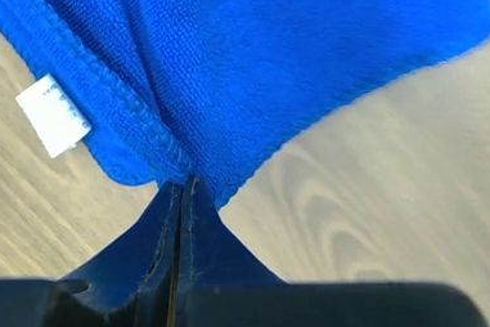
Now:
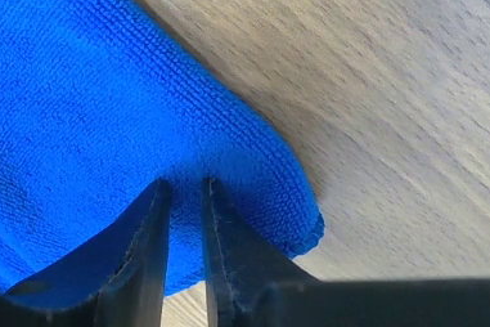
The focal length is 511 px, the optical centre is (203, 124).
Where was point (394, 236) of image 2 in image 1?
[478, 94]
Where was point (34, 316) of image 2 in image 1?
on the gripper
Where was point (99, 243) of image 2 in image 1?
on the gripper
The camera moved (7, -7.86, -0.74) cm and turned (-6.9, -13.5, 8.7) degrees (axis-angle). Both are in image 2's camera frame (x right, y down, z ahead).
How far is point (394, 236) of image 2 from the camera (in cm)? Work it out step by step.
Same point in image 1: (478, 94)
Lens distortion: small
Corrected for the turn = (478, 94) rotated by (6.9, 13.5, -8.7) degrees = (653, -40)
Parallax in y = -40 - 236 = -276 px
Pixels from centre = -40 - 124 = -164 px
Depth = (focal length * move down - pixels from centre * move ahead) / parallax = (511 * (-7.86) - (-164) * (-0.74)) / (-276) = (-4016.46 - 121.36) / (-276) = -4137.82 / (-276) = 15.0 cm
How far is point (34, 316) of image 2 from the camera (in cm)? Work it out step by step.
Same point in image 1: it moves with the camera, so can't triangulate
Depth: about 4.2 cm
